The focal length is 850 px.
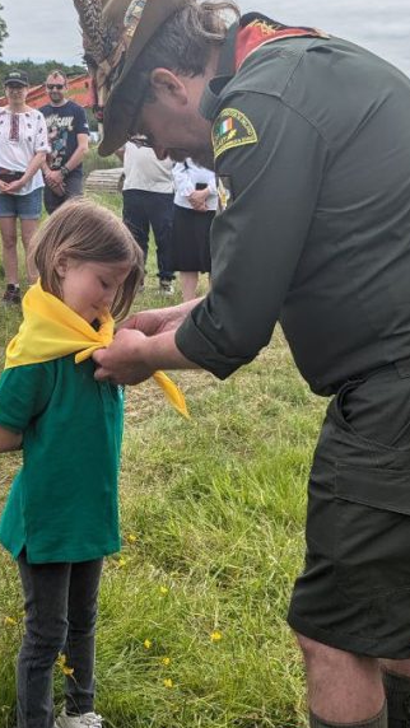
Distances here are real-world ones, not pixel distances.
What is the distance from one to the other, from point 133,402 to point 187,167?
1.99 metres

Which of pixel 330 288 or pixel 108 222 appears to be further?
pixel 108 222

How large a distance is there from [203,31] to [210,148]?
0.89ft

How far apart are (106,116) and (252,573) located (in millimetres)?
1969

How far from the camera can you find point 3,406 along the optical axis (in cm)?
208

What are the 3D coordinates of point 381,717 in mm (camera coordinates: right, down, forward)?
(378, 759, 1830)

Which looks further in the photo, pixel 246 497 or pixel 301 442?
pixel 301 442

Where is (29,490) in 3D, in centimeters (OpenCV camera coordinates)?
(-45, 32, 214)

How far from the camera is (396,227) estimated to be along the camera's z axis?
1.64 meters

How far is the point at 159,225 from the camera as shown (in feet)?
25.4

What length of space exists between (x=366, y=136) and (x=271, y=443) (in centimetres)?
323

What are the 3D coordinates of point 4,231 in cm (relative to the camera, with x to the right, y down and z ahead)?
(-182, -121, 766)

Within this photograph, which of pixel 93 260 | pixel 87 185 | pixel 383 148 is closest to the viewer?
pixel 383 148

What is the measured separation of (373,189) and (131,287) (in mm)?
820

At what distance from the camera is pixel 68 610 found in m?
2.32

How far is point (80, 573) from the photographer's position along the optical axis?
2.32 meters

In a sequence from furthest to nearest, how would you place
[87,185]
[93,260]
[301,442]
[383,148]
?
[87,185]
[301,442]
[93,260]
[383,148]

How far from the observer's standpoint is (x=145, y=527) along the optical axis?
3.75m

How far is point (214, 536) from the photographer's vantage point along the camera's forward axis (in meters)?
3.64

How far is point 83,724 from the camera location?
2421 mm

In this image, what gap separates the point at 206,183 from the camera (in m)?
6.76

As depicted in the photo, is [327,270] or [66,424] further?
[66,424]

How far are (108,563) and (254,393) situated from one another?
2486 mm
